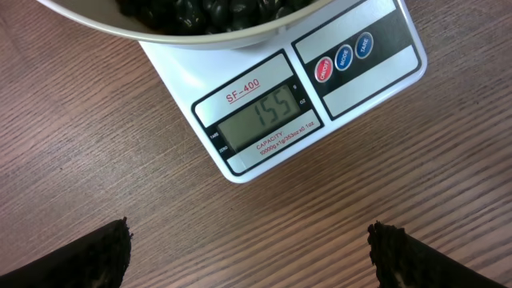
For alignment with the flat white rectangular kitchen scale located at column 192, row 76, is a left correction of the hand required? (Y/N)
Y.
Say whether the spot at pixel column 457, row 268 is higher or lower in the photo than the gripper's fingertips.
Lower.
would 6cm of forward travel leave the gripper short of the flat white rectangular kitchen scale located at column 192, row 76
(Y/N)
Y.
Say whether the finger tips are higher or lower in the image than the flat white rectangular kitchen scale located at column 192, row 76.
Lower.
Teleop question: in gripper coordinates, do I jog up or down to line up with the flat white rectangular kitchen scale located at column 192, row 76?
Up.
